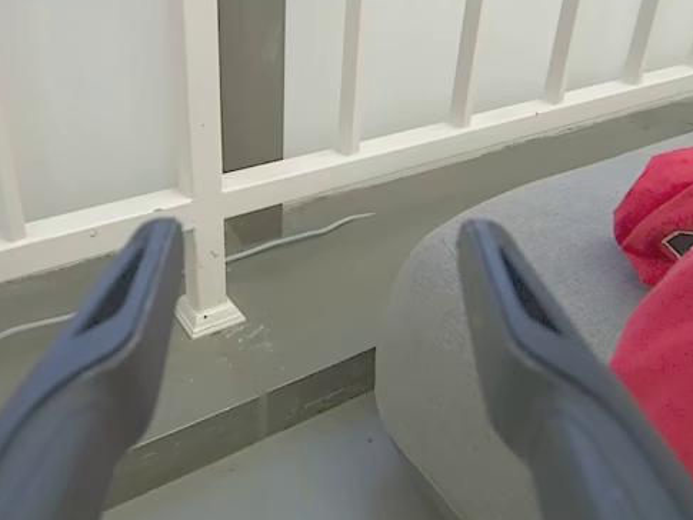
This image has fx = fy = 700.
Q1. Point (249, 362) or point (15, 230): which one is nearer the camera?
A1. point (15, 230)

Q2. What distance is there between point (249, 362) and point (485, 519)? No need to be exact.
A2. 39 cm

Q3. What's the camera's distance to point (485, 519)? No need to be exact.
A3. 54 cm

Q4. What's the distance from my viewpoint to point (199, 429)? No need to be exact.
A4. 77 cm

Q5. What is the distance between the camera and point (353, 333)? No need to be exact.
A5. 91 cm

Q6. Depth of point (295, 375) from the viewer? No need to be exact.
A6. 84 cm

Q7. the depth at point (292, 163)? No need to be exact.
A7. 88 cm

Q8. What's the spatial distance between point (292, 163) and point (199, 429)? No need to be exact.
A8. 34 cm

